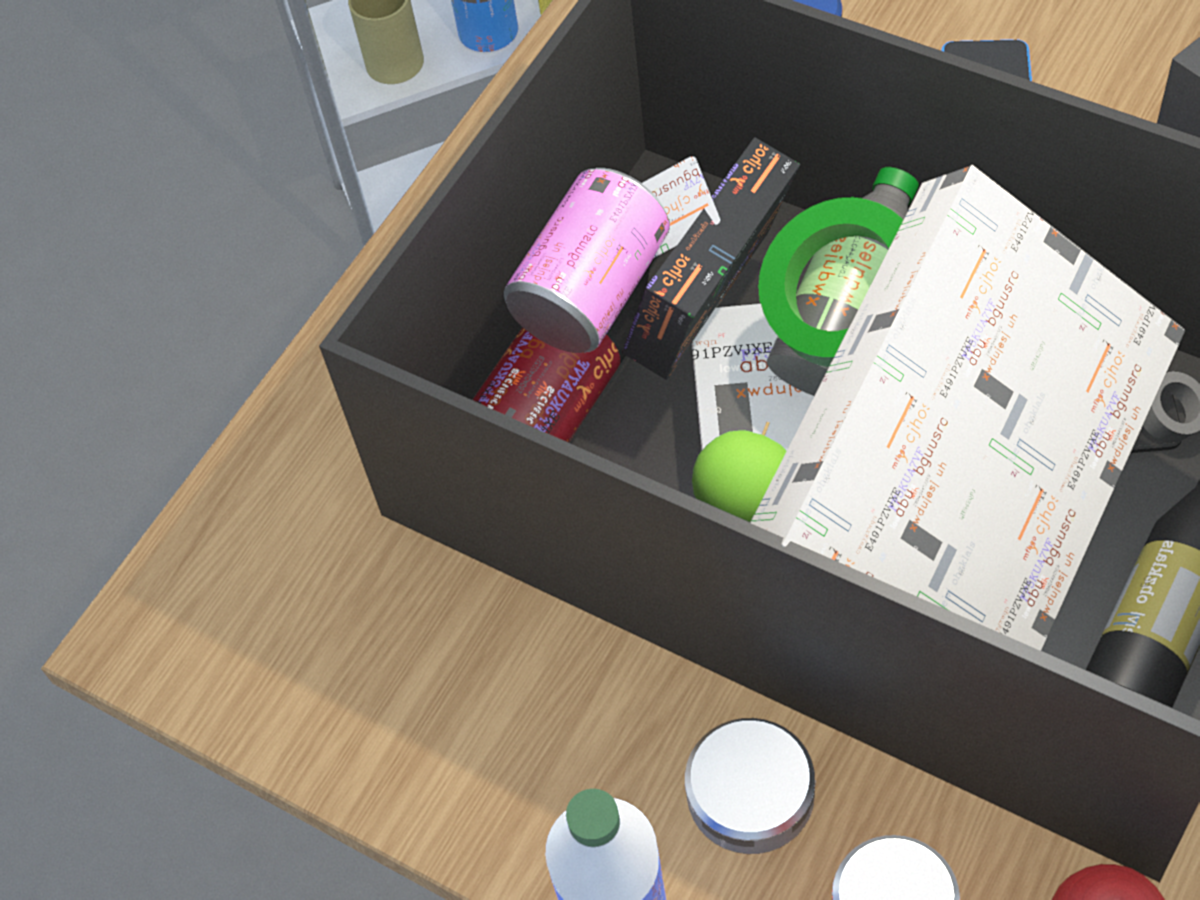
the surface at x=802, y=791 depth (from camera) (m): 1.23
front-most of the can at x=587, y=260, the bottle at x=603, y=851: bottle
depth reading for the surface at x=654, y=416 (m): 1.43
